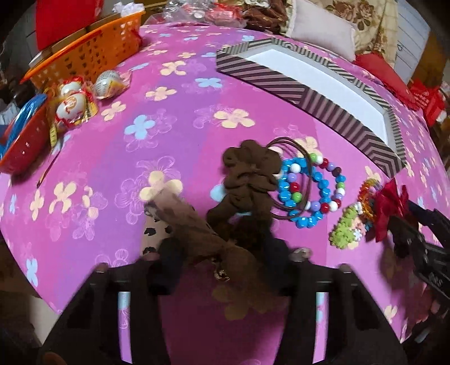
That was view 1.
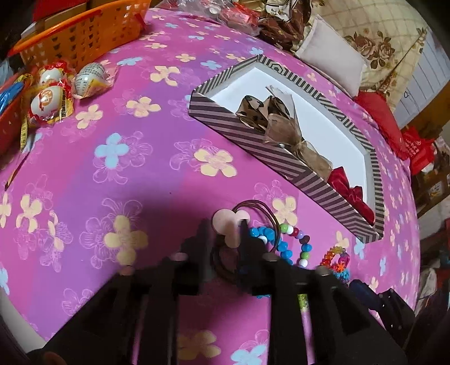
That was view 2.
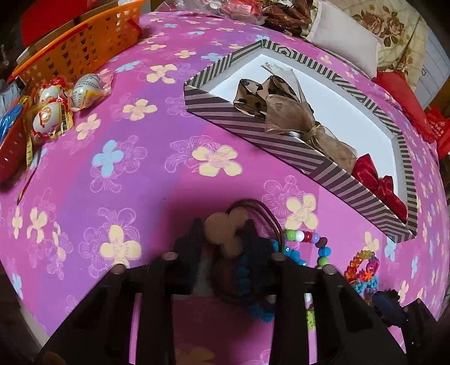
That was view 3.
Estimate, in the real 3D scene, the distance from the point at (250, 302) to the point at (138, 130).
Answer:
191 millimetres
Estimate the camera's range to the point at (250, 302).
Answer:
105 millimetres
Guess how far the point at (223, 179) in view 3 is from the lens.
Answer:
149 millimetres
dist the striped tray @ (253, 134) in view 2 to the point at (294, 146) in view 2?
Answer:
44 millimetres
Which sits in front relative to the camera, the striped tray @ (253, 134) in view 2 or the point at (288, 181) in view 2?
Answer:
The striped tray @ (253, 134) in view 2
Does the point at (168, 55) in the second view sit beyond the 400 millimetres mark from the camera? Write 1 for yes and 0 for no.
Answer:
0
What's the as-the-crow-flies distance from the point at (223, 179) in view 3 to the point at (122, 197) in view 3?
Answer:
90 millimetres
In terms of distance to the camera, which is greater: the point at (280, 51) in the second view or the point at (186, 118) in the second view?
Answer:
The point at (280, 51) in the second view
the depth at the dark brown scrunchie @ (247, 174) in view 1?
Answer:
120 millimetres
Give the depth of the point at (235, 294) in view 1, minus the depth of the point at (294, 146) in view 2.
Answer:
-60 millimetres
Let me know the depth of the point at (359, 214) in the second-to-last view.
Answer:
164 millimetres
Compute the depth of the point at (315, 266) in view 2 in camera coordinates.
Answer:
161 millimetres
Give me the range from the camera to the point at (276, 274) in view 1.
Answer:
72 millimetres
